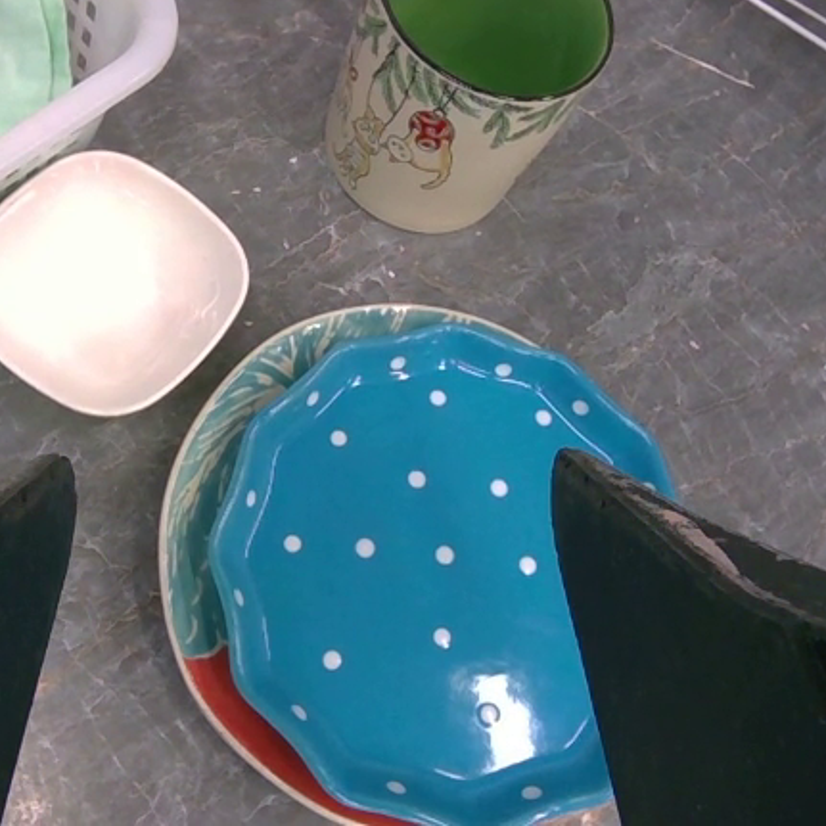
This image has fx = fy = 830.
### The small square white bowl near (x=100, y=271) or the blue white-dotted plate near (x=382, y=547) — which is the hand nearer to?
The blue white-dotted plate

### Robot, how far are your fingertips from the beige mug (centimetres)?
31.6 cm

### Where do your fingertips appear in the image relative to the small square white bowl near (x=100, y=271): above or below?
Below

